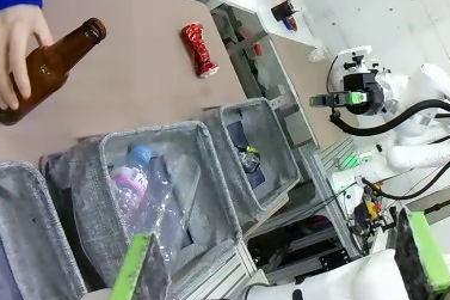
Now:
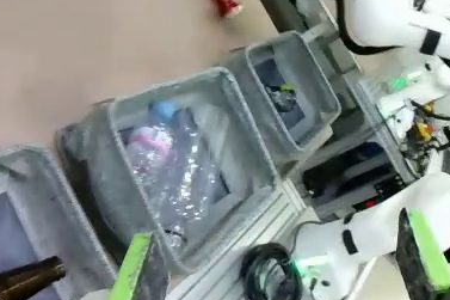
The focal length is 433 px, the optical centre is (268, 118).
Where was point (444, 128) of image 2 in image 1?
[390, 208]
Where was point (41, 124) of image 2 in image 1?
[27, 149]
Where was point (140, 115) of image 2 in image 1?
[120, 155]
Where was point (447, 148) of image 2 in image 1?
[392, 228]
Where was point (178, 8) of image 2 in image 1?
[160, 61]
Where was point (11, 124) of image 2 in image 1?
[0, 142]
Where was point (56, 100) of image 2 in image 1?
[44, 128]
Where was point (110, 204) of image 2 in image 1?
[89, 234]
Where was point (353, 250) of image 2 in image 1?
out of view
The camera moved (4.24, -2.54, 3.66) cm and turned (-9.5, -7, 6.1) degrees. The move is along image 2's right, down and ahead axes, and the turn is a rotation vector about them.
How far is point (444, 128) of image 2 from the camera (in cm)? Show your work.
Same point in image 1: (390, 208)
Lens distortion: too large to triangulate
Estimated depth ≈ 235.9 cm
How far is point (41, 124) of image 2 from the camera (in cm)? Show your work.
Same point in image 1: (27, 149)
Lens distortion: too large to triangulate
Estimated depth ≈ 49.3 cm
